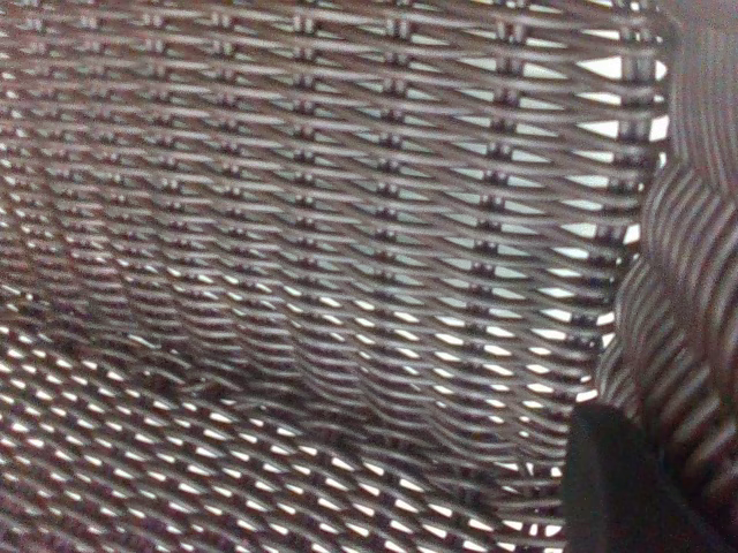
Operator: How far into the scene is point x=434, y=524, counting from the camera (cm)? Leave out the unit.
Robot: 18.7
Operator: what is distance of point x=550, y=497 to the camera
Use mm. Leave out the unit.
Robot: 179
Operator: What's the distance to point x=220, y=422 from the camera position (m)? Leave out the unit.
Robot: 0.212
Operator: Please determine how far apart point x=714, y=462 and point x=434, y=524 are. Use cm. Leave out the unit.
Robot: 9.5
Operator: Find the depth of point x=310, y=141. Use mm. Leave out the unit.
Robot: 180
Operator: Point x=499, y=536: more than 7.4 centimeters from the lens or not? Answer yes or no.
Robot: yes
